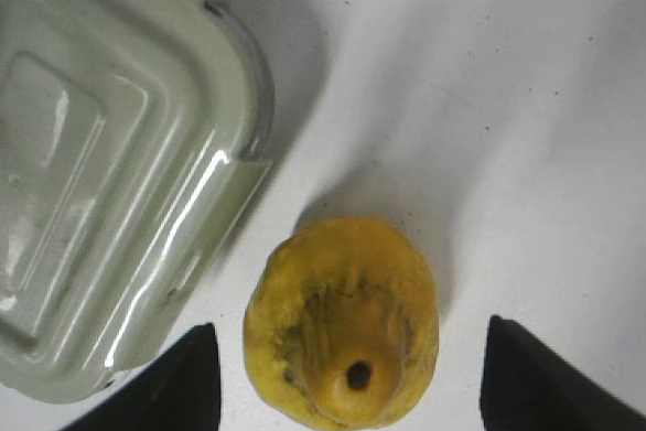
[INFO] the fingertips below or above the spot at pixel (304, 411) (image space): above
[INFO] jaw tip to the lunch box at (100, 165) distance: 9.0 centimeters
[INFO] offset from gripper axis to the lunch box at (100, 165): 6.9 centimeters left, then 3.0 centimeters up
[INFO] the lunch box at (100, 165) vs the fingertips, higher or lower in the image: higher
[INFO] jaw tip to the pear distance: 1.8 centimeters
